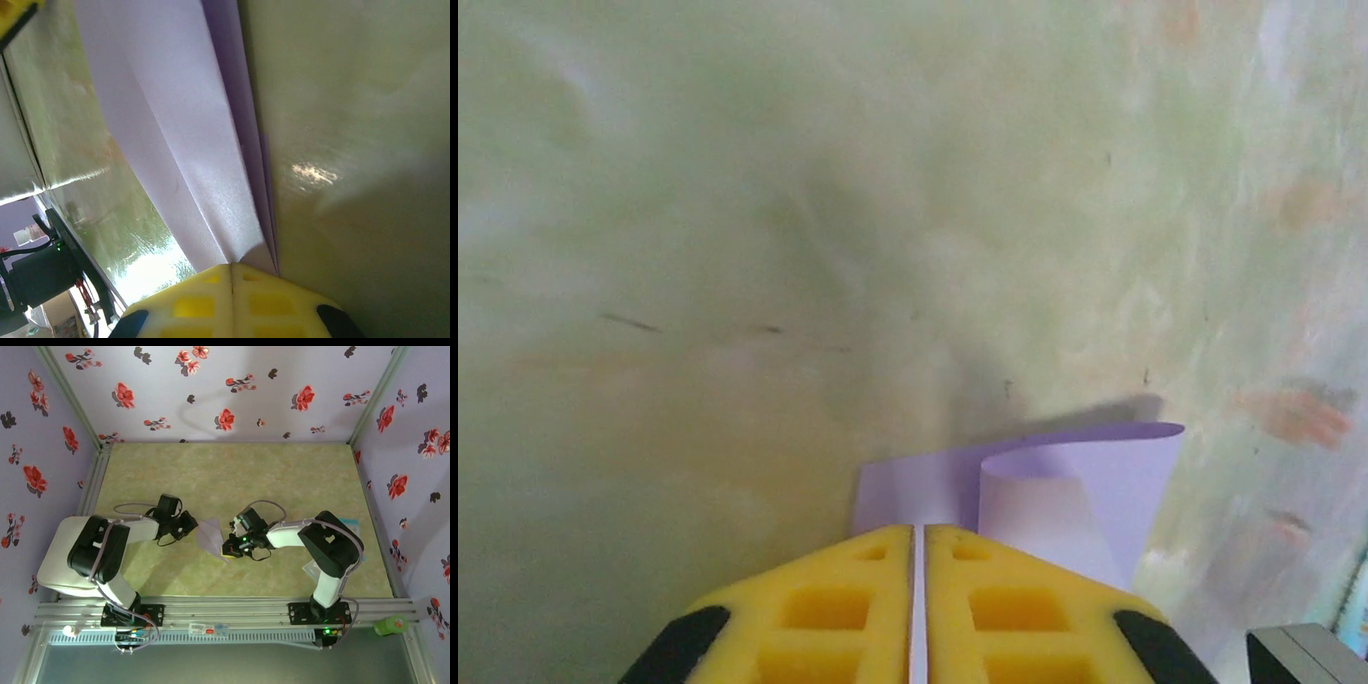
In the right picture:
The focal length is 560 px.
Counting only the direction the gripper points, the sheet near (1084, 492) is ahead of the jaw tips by 0.025 metres.
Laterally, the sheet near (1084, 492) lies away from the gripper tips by 0.037 metres right.
